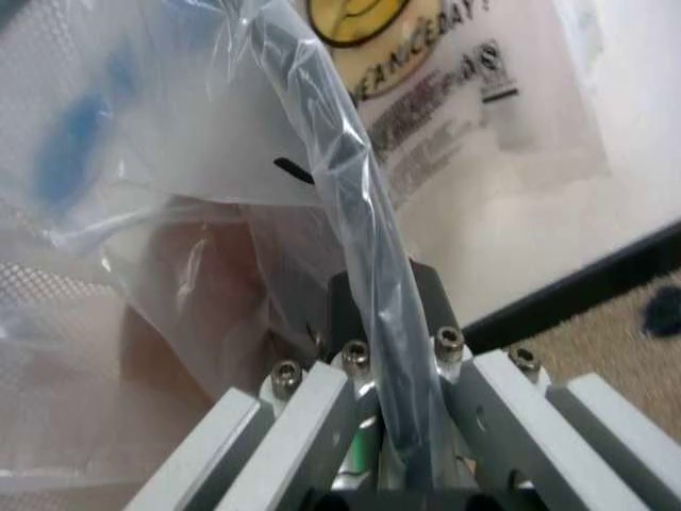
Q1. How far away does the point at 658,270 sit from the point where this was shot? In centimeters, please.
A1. Its depth is about 39.4 cm.

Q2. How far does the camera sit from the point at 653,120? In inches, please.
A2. I'd say 13.3 in.

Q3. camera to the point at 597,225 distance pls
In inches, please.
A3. 15.4 in.

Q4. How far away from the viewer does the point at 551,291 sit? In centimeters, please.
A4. 43.3 cm, roughly.

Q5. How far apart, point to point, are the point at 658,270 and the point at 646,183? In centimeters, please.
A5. approx 8.8 cm

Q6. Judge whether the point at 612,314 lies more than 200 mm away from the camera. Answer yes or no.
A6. Yes

